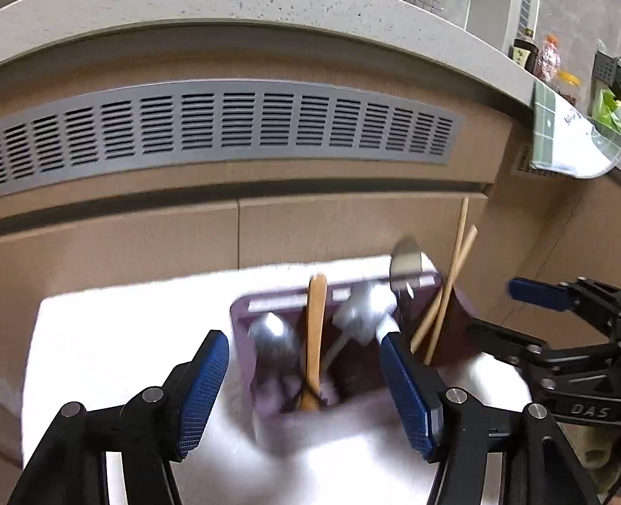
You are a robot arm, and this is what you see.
what depth is the point at (214, 449) at
(Unit: millimetres) Number only. 192
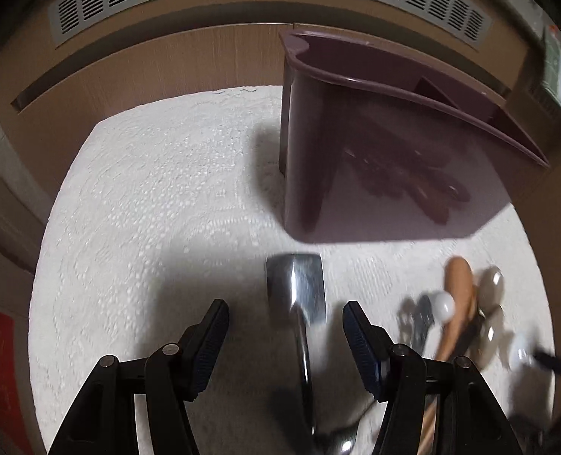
what depth is the point at (400, 361) at
(Unit: millimetres) Number only. 63
